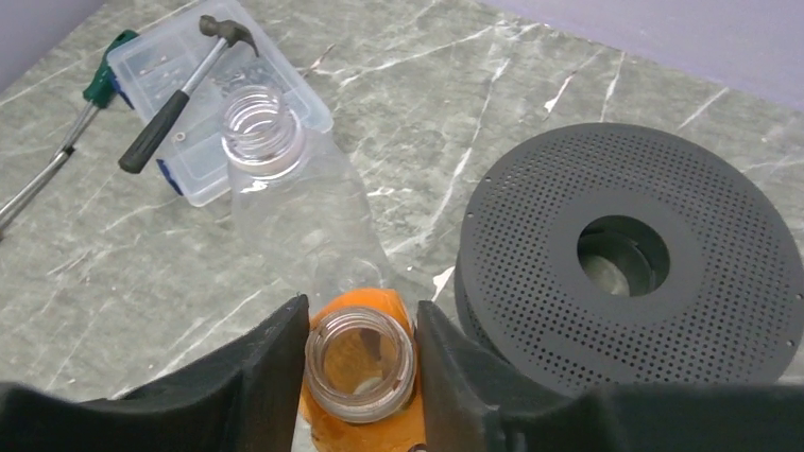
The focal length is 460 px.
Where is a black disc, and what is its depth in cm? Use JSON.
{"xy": [610, 198], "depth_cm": 29.7}
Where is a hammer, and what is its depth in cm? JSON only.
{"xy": [228, 31], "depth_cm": 40.6}
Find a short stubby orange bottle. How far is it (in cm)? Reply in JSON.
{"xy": [359, 403], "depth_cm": 13.4}
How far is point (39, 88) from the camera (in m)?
0.481
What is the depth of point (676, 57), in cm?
41.0
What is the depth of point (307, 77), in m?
0.452
